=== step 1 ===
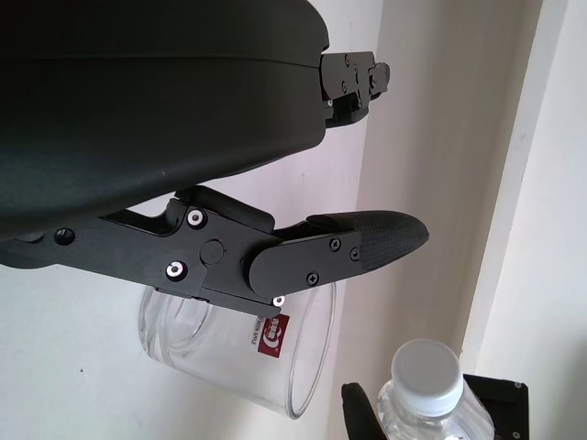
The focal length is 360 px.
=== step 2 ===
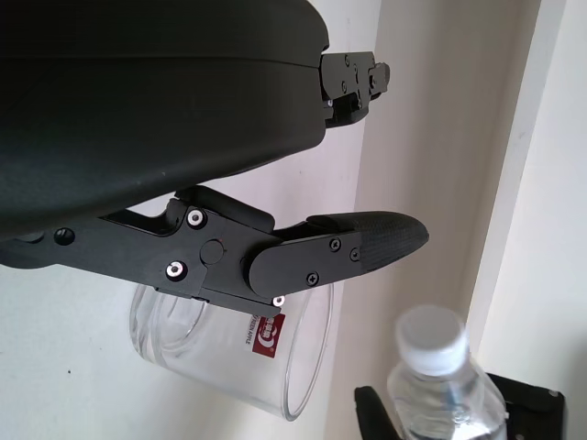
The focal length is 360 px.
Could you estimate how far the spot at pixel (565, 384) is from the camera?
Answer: The camera is 52.6 centimeters from the spot at pixel (565, 384).
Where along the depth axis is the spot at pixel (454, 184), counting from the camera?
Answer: Maybe 52.2 centimeters.
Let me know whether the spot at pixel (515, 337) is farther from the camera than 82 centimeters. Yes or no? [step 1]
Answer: no
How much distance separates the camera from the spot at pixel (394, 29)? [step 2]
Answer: I'd estimate 52.6 centimeters.
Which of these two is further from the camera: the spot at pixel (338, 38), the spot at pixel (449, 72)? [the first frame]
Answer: The spot at pixel (449, 72) is more distant.
